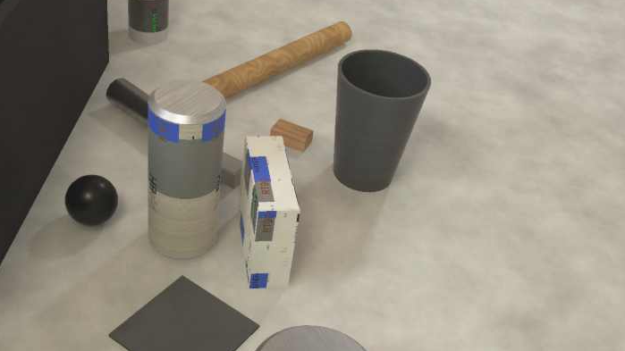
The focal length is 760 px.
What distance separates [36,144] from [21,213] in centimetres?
5.6

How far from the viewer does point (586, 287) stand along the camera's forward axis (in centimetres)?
62.3

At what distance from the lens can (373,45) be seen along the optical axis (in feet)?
2.947

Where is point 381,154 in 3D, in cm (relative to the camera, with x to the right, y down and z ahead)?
(5.9, -1.8, 65.0)

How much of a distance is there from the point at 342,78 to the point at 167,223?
0.184 m

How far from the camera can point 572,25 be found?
101.7 cm

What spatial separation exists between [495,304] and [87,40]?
42.9cm

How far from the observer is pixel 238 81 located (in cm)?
76.0

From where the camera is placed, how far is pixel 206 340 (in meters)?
0.529

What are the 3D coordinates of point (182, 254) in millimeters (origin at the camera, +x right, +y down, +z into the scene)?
(-98, 59, 580)

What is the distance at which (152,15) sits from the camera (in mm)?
809

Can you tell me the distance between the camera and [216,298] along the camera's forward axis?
0.559 metres

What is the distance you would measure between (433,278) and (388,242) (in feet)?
0.162

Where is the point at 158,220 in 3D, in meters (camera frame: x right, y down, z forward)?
(-0.113, 0.033, 0.565)

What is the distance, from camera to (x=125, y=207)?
0.625m

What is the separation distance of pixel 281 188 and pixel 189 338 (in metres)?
0.121

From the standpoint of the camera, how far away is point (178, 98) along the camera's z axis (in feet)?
1.706
